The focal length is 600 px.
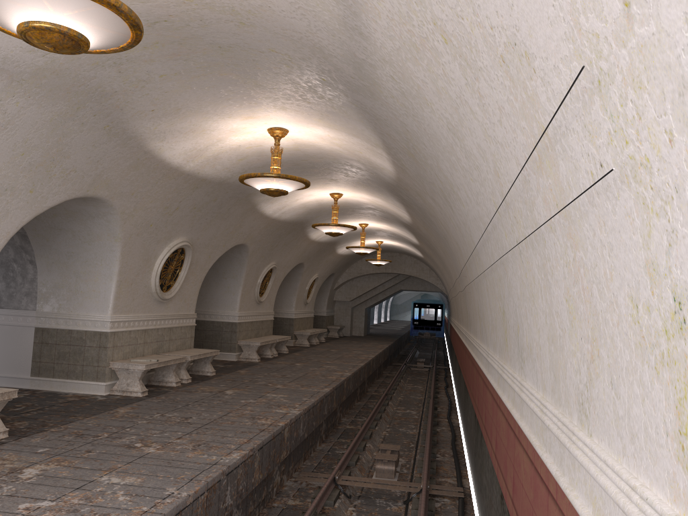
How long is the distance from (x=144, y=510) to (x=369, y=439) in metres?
7.63

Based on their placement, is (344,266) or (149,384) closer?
(149,384)

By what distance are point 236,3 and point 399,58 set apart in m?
1.70

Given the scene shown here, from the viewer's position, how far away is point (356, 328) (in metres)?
29.8

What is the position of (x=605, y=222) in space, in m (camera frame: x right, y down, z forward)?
(0.68, -0.09, 1.55)

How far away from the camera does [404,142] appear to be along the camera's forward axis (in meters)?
6.06

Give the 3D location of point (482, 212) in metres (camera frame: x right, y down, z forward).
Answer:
(0.97, -0.32, 4.19)

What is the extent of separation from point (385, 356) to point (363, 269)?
6.07m

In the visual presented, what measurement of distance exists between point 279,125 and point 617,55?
23.9ft

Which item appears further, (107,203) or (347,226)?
(347,226)

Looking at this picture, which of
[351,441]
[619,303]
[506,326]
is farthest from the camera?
[351,441]

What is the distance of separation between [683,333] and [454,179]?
12.7 ft

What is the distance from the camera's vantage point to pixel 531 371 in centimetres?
317

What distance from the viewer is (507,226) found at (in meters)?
3.29

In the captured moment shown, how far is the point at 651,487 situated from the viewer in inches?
54.2

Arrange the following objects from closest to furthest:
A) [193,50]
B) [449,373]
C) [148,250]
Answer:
1. [193,50]
2. [148,250]
3. [449,373]

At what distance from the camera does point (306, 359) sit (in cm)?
1656

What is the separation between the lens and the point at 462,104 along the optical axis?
123 inches

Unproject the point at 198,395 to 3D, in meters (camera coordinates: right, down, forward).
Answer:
(-2.36, 2.23, 9.66)

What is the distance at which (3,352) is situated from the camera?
9566 millimetres

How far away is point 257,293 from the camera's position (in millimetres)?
16455

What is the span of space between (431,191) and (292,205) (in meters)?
6.89

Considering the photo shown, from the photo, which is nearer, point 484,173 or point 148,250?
point 484,173
